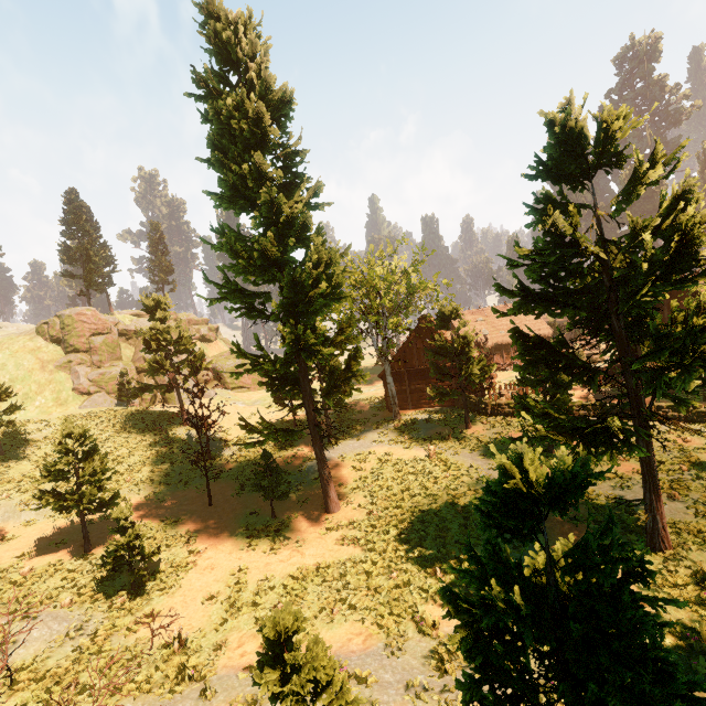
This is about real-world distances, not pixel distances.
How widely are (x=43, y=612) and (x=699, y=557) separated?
72.4ft

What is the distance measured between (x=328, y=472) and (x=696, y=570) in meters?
13.8

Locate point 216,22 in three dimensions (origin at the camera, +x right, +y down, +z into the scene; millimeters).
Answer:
(-6057, -14690, 15695)

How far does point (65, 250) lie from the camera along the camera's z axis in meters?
44.7

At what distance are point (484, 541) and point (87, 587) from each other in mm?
16993

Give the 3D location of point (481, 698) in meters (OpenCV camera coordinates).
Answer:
(2.06, 5.54, 5.65)

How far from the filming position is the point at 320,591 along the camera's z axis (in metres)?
13.3

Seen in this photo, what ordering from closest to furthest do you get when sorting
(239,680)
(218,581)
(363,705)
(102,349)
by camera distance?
(363,705), (239,680), (218,581), (102,349)

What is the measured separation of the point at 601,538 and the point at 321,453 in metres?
15.2

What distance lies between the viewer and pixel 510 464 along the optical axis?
426 centimetres

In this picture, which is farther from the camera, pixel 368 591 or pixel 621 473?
pixel 621 473

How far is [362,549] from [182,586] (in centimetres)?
752

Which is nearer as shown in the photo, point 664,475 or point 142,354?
point 664,475

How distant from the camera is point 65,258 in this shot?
43375 mm

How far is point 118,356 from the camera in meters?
39.0

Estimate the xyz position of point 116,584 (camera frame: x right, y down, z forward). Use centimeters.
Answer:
(-984, 961, 1468)

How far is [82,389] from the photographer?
115 ft

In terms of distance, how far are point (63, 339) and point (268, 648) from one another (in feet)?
140

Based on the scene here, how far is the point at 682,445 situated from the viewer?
1777 cm

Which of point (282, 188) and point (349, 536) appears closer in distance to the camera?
point (349, 536)

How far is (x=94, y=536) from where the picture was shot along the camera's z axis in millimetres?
17938

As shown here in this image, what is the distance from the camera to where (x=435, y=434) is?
968 inches

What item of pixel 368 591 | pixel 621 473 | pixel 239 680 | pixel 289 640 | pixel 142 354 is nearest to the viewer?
pixel 289 640
